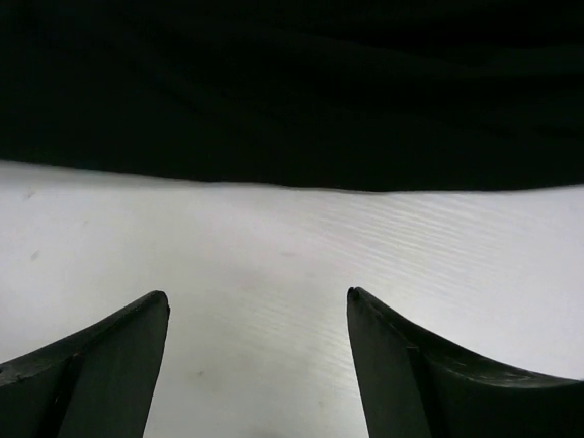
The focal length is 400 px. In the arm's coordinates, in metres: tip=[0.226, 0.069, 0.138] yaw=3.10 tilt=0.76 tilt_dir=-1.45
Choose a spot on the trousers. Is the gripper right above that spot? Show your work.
Trousers: at (269, 91)
Going straight down, the gripper lands at: (292, 252)
Gap right in the picture ≈ -0.011 m
Gap up in the picture ≈ 0.101 m
Picture right, in the arm's axes = (cos(yaw), sin(yaw)) = (cos(3.10), sin(3.10)) = (-0.999, 0.042)
Picture up, in the arm's axes = (-sin(yaw), cos(yaw)) = (-0.042, -0.999)
Move = gap right × picture right + gap up × picture up = -0.011 × (-0.999, 0.042) + 0.101 × (-0.042, -0.999) = (0.007, -0.101) m
Target = tip + move = (0.226, 0.069) + (0.007, -0.101) = (0.233, -0.032) m
Distance to move = √(0.007² + (-0.101)²) = 0.101 m
Lined up (within 0.02 m)? 0.101 ≥ 0.02, so no
